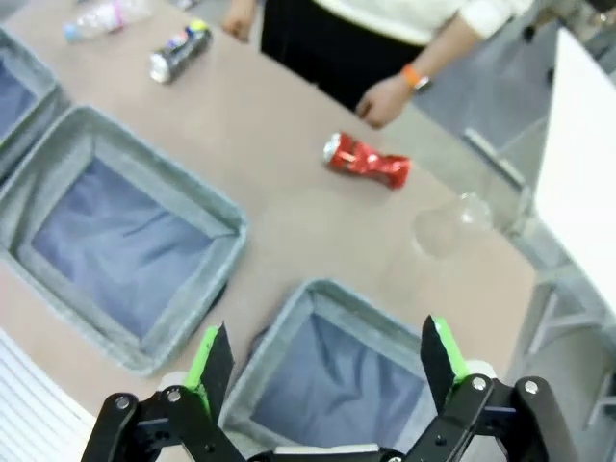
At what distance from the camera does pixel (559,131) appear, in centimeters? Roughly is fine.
76 centimeters.
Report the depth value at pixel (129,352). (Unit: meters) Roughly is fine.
0.36 meters.
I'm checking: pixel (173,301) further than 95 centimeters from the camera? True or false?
False.
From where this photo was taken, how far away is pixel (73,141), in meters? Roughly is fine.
0.40 meters.
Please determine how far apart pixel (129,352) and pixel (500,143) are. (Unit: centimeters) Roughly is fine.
212 centimeters.
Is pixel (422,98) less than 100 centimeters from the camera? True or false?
False.
